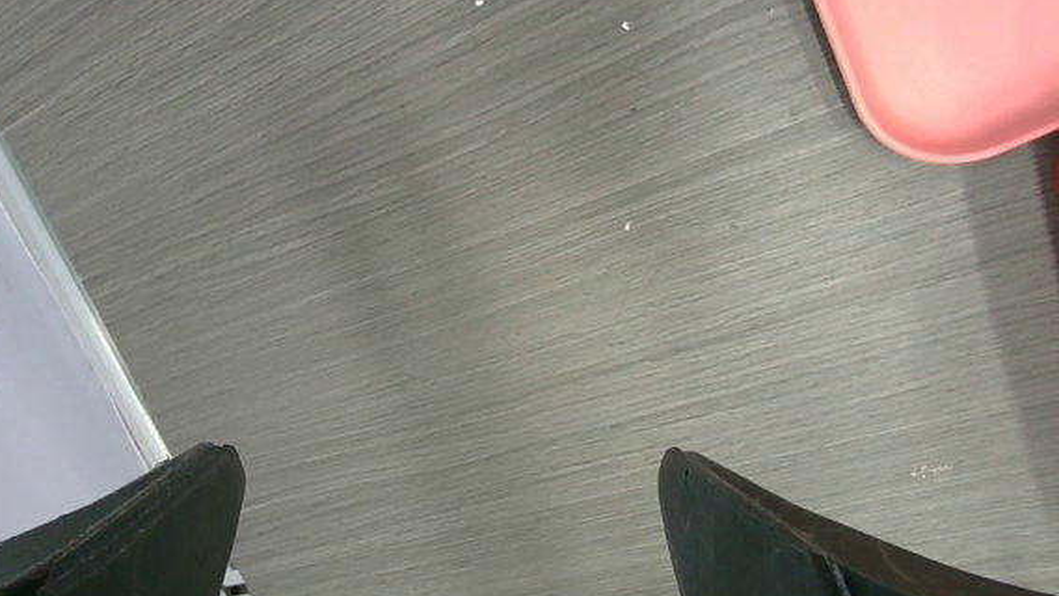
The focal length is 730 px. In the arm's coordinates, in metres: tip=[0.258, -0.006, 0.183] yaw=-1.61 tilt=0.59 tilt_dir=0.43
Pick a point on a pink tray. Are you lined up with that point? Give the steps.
Pink tray: at (937, 4)
Where the gripper would land: (571, 273)
Offset right in the image: about 0.114 m
Offset up in the image: about 0.098 m
Image right, in the arm's axes = (cos(yaw), sin(yaw)) = (cos(-1.61), sin(-1.61)) = (-0.039, -0.999)
Image up, in the arm's axes = (-sin(yaw), cos(yaw)) = (0.999, -0.039)
Move = offset right * image right + offset up * image up = 0.114 * (-0.039, -0.999) + 0.098 * (0.999, -0.039) = (0.093, -0.118) m
Goal = tip + move = (0.258, -0.006) + (0.093, -0.118) = (0.351, -0.124) m
Length of the move = sqrt(0.093^2 + (-0.118)^2) = 0.150 m
Lined up (within 0.02 m)? 0.150 >= 0.02, so no
